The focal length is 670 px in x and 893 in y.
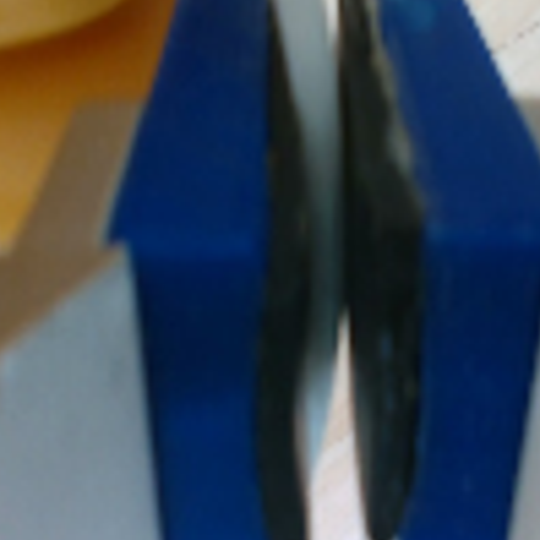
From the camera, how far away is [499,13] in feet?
0.747

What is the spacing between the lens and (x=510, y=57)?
0.233 metres

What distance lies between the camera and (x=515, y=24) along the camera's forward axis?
0.753 feet

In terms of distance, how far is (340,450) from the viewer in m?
0.282

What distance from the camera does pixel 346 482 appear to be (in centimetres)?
28.8
